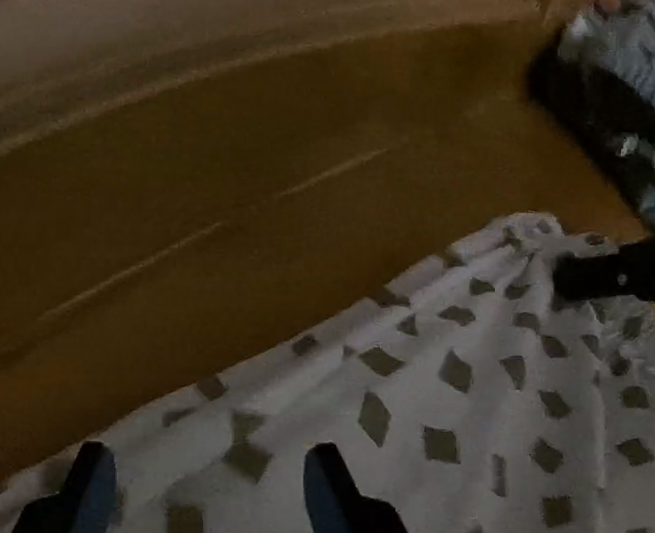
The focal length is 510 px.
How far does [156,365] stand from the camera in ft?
0.74

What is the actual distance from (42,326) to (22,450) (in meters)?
0.07

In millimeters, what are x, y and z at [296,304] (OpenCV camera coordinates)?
(-16, 20, 264)

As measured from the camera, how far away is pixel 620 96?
0.39 meters

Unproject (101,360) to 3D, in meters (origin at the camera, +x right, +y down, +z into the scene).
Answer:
(-0.106, 0.044, 0.221)

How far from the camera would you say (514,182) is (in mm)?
376

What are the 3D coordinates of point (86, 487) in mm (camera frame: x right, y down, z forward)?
(-49, 47, 91)

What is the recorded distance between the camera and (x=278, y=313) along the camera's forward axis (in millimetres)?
259

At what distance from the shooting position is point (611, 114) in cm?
40.6

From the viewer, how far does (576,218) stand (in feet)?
1.22

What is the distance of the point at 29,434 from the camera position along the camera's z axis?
0.19 meters

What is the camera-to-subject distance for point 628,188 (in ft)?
1.32

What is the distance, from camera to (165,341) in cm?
23.5
